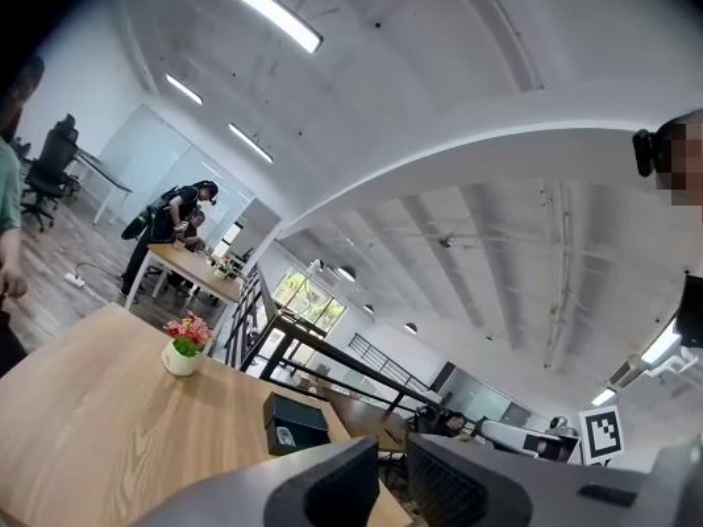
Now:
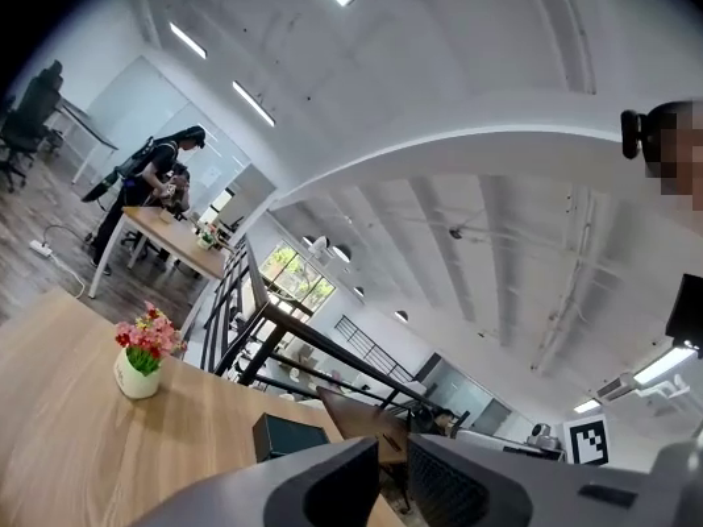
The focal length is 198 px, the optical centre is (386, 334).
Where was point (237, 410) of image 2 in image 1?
[252, 392]
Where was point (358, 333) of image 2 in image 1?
[371, 350]
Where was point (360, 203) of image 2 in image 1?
[359, 225]
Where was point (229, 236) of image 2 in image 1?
[242, 266]
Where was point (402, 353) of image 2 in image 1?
[415, 365]
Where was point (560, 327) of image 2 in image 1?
[562, 319]
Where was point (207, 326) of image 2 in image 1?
[227, 345]
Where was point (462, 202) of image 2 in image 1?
[450, 212]
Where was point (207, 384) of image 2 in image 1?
[229, 373]
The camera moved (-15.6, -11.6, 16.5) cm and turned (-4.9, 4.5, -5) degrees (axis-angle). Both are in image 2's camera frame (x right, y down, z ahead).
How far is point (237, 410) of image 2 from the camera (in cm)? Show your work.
In image 1: (252, 392)
Lens distortion: too large to triangulate
Estimated depth ≈ 53.9 cm
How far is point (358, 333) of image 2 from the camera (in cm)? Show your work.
In image 1: (371, 350)
Lens distortion: small
Corrected for the turn = (371, 350) rotated by (4.9, -4.5, 5) degrees = (355, 331)
Parallax in x = 355 - 358 = -3 px, too small to triangulate
Estimated depth ≈ 689.2 cm
